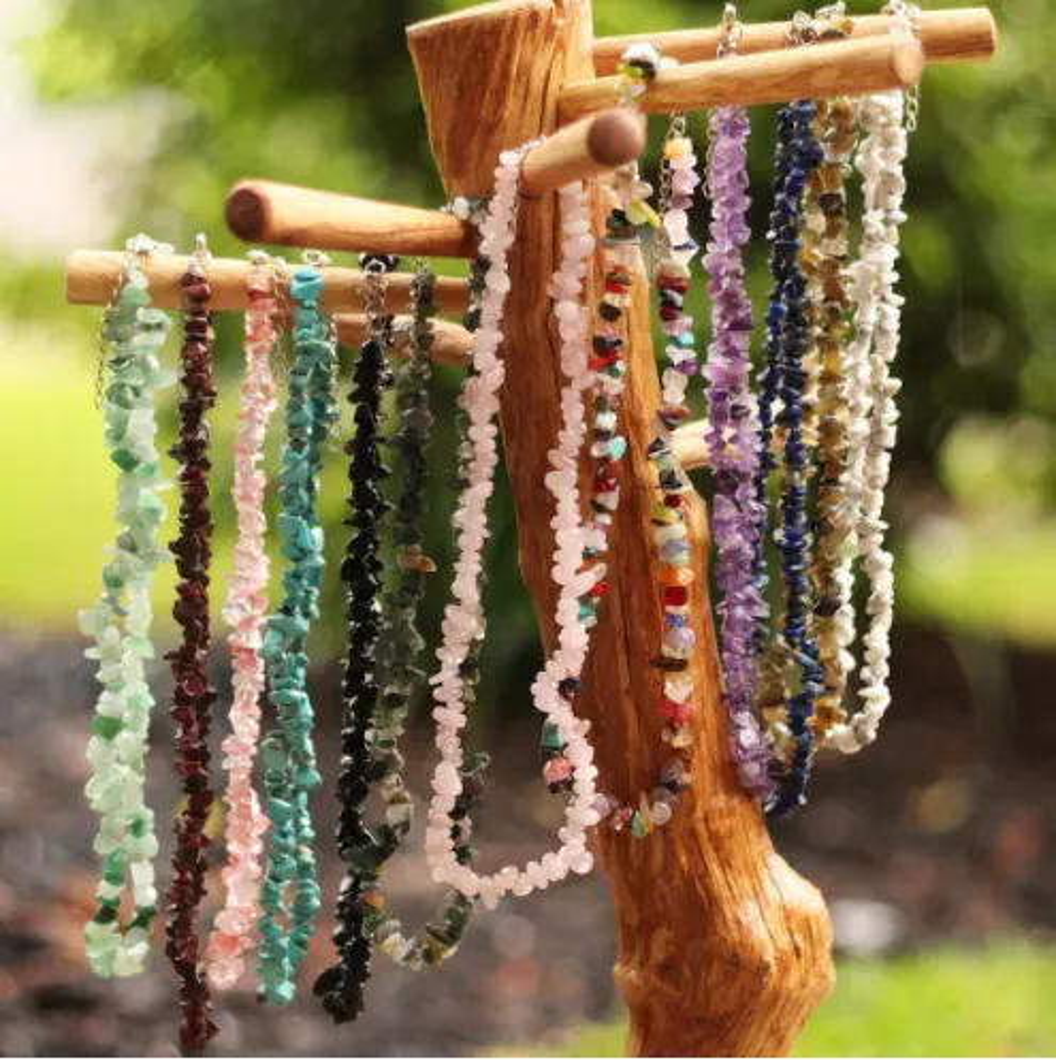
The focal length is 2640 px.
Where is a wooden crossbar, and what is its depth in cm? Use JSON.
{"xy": [233, 284], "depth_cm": 73.8}
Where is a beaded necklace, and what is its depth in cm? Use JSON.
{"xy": [190, 660], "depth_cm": 75.4}
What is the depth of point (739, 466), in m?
0.78
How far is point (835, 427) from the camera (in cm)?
80.3
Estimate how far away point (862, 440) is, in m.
0.81
